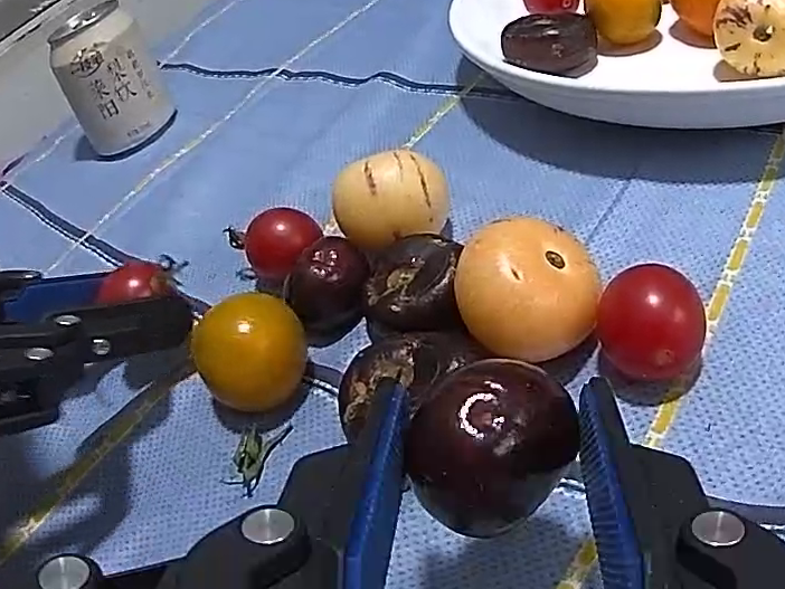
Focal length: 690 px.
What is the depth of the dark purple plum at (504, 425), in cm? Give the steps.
Real size ≈ 3.1 cm
Opposite edges: (428, 511), (550, 375)
Apparent size = √((550 − 428)² + (511 − 375)²) = 183 px
Distance = focal length × real size ÷ apparent size = 690 × 3.1 ÷ 183 = 11.7 cm
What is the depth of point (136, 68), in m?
0.382
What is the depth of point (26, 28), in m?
1.123
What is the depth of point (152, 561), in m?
0.166
